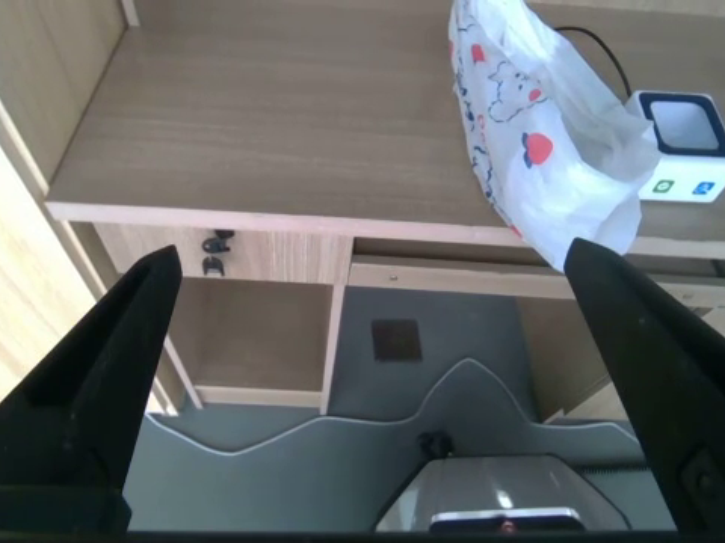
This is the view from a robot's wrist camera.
[INFO] viewer distance to the spot at (148, 73): 24 inches
[INFO] the spot at (17, 317) depth from viewpoint: 27 inches
[INFO] farther one between the spot at (191, 83) and the spot at (248, 293): the spot at (248, 293)
[INFO] depth order the spot at (194, 248) vs the spot at (668, 61) - farther: the spot at (668, 61)
[INFO] the spot at (369, 480) depth value: 42 inches
